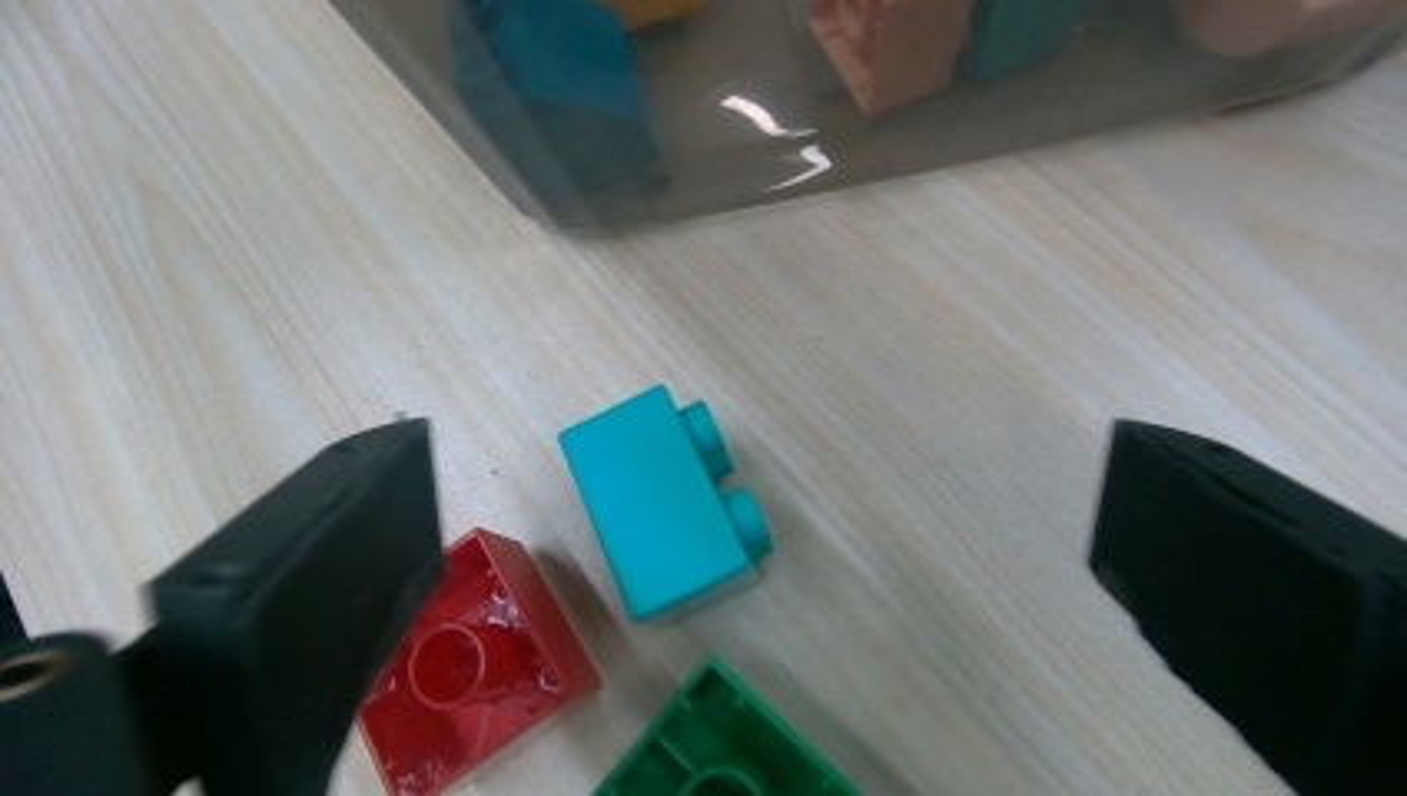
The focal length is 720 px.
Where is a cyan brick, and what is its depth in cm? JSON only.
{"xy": [658, 499], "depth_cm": 10.8}
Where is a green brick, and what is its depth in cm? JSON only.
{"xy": [725, 747], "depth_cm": 11.1}
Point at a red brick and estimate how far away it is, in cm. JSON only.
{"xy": [472, 651], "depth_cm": 11.9}
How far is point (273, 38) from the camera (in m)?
0.195
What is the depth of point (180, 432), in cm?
16.0
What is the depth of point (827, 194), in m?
0.157
